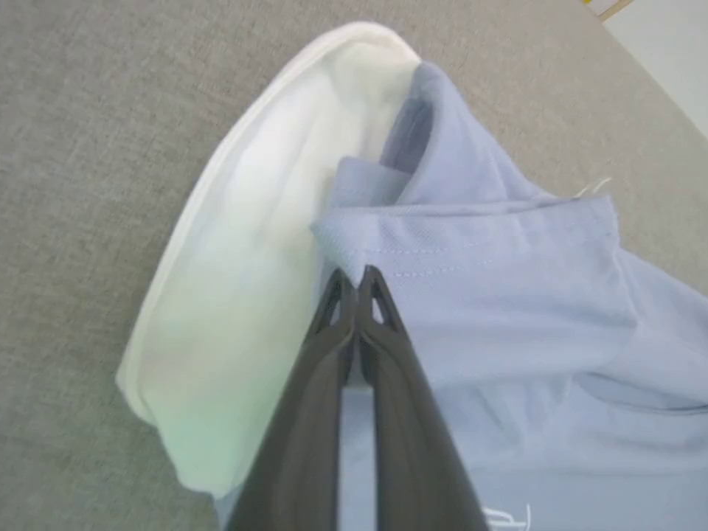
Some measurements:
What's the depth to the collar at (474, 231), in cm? Roughly 14.0 cm.
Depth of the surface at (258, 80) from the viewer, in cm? Roughly 14.3 cm.
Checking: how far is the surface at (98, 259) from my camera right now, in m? Roughly 0.116 m.
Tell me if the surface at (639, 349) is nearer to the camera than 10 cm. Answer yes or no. No.
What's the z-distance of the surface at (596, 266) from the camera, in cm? Roughly 16.7 cm.
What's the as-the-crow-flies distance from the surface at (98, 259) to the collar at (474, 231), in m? Roughly 0.134 m.
